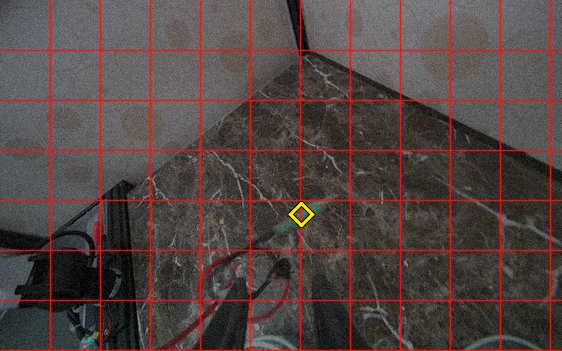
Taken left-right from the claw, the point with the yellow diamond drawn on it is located 44 mm to the right.
